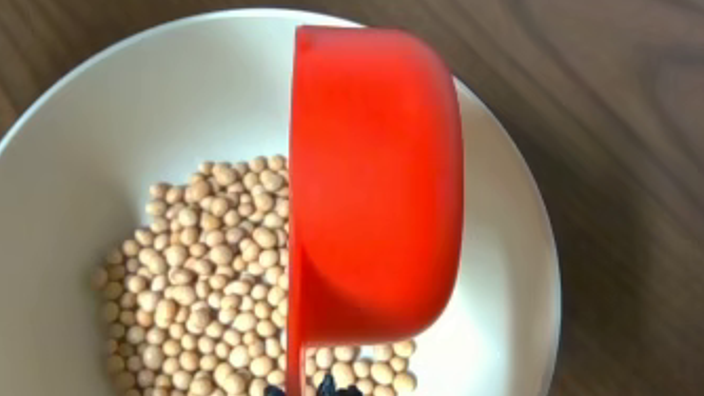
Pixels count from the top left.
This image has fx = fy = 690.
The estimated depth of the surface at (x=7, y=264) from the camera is 19.9 cm.
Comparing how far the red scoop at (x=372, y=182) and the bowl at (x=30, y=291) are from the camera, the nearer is the red scoop.
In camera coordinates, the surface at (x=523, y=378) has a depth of 17.8 cm.
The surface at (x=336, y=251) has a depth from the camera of 9.5 cm.
